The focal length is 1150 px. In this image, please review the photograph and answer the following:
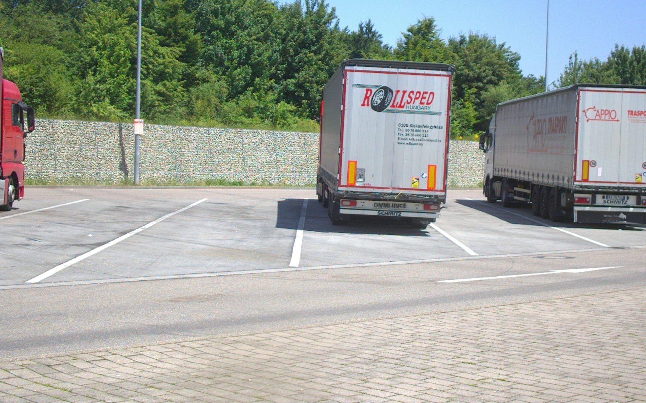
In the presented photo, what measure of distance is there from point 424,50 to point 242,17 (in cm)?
1261

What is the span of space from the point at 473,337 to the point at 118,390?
12.0ft

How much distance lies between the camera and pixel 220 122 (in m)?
53.5

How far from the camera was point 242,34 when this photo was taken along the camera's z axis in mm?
57753

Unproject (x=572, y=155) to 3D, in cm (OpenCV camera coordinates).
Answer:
(727, -120, 3334)

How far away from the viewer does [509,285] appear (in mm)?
15936

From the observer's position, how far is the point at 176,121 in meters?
51.6

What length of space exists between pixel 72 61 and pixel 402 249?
104 feet

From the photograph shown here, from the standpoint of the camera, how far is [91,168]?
154ft

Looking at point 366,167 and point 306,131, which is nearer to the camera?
point 366,167

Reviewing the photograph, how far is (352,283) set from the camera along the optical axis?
16.1m

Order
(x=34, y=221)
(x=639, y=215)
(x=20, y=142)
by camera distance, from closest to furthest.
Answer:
(x=34, y=221) < (x=20, y=142) < (x=639, y=215)

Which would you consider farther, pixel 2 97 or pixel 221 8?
pixel 221 8

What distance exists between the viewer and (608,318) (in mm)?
11437

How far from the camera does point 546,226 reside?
105 ft

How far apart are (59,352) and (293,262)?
1036 centimetres

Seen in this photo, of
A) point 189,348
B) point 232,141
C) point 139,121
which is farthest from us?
point 232,141

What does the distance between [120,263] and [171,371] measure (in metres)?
10.5

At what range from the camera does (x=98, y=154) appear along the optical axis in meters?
47.2

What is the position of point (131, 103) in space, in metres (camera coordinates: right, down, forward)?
(-8.43, -4.14, 51.24)

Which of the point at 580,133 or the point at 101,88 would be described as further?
the point at 101,88

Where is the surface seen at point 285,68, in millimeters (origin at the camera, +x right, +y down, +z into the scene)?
(-1806, -6493, 58479)

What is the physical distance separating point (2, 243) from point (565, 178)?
19006 mm
